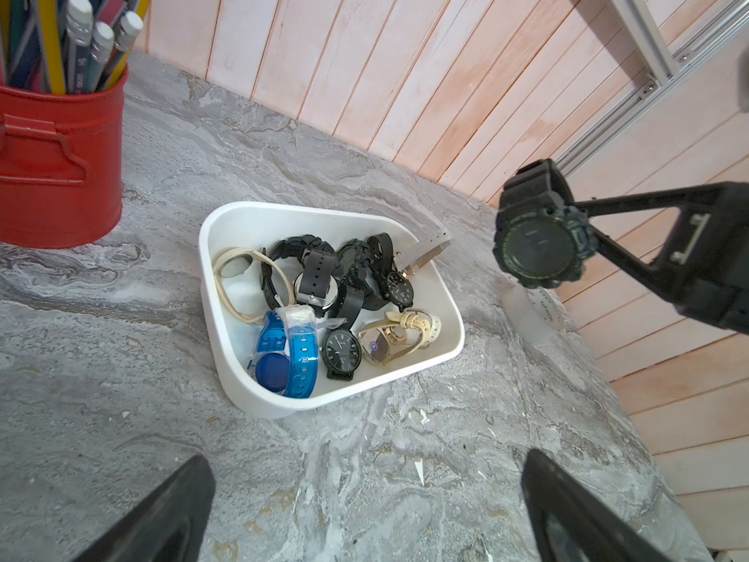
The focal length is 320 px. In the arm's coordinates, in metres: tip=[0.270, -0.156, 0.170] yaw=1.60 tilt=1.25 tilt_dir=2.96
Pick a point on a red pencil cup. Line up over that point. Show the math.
Red pencil cup: pixel (26, 151)
Going straight down, the gripper lands at: (237, 528)
Offset right in the picture ≈ -0.168 m
Offset up in the picture ≈ 0.138 m
Picture right, in the arm's axes = (cos(yaw), sin(yaw)) = (cos(1.60), sin(1.60)) = (-0.029, 1.000)
Picture up, in the arm's axes = (-sin(yaw), cos(yaw)) = (-1.000, -0.029)
Move = offset right · picture right + offset up · picture up = -0.168 · (-0.029, 1.000) + 0.138 · (-1.000, -0.029) = (-0.133, -0.172) m
Goal = tip + move = (0.270, -0.156) + (-0.133, -0.172) = (0.137, -0.328) m
Length of the move = √((-0.133)² + (-0.172)²) = 0.217 m
Lined up before the move (within 0.02 m)? 0.217 ≥ 0.02, so no
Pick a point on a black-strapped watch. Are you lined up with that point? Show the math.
Black-strapped watch: pixel (395, 287)
Going straight down, the gripper lands at: (237, 528)
Offset right in the picture ≈ 0.105 m
Offset up in the picture ≈ 0.200 m
Picture right, in the arm's axes = (cos(yaw), sin(yaw)) = (cos(1.60), sin(1.60)) = (-0.029, 1.000)
Picture up, in the arm's axes = (-sin(yaw), cos(yaw)) = (-1.000, -0.029)
Move = offset right · picture right + offset up · picture up = 0.105 · (-0.029, 1.000) + 0.200 · (-1.000, -0.029) = (-0.203, 0.099) m
Goal = tip + move = (0.270, -0.156) + (-0.203, 0.099) = (0.067, -0.057) m
Length of the move = √((-0.203)² + 0.099²) = 0.226 m
Lined up (within 0.02 m)? 0.226 ≥ 0.02, so no
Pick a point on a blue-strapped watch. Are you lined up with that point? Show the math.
Blue-strapped watch: pixel (295, 373)
Going straight down, the gripper lands at: (237, 528)
Offset right in the picture ≈ 0.001 m
Offset up in the picture ≈ 0.068 m
Picture right, in the arm's axes = (cos(yaw), sin(yaw)) = (cos(1.60), sin(1.60)) = (-0.029, 1.000)
Picture up, in the arm's axes = (-sin(yaw), cos(yaw)) = (-1.000, -0.029)
Move = offset right · picture right + offset up · picture up = 0.001 · (-0.029, 1.000) + 0.068 · (-1.000, -0.029) = (-0.068, -0.001) m
Goal = tip + move = (0.270, -0.156) + (-0.068, -0.001) = (0.202, -0.157) m
Length of the move = √((-0.068)² + (-0.001)²) = 0.068 m
Lined up (within 0.02 m)? 0.068 ≥ 0.02, so no
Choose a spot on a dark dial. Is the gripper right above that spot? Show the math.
Dark dial: pixel (342, 346)
Going straight down, the gripper lands at: (237, 528)
Offset right in the picture ≈ 0.057 m
Offset up in the picture ≈ 0.130 m
Picture right, in the arm's axes = (cos(yaw), sin(yaw)) = (cos(1.60), sin(1.60)) = (-0.029, 1.000)
Picture up, in the arm's axes = (-sin(yaw), cos(yaw)) = (-1.000, -0.029)
Move = offset right · picture right + offset up · picture up = 0.057 · (-0.029, 1.000) + 0.130 · (-1.000, -0.029) = (-0.132, 0.053) m
Goal = tip + move = (0.270, -0.156) + (-0.132, 0.053) = (0.138, -0.103) m
Length of the move = √((-0.132)² + 0.053²) = 0.142 m
Lined up (within 0.02 m)? 0.142 ≥ 0.02, so no
